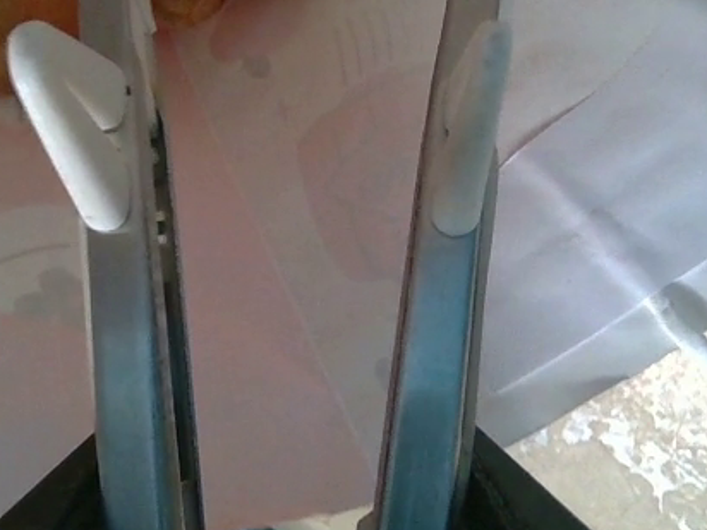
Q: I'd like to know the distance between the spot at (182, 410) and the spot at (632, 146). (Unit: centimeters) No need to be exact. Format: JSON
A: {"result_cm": 13}
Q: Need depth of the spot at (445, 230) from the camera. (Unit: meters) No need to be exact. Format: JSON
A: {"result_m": 0.08}
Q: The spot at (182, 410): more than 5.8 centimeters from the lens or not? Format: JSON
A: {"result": true}
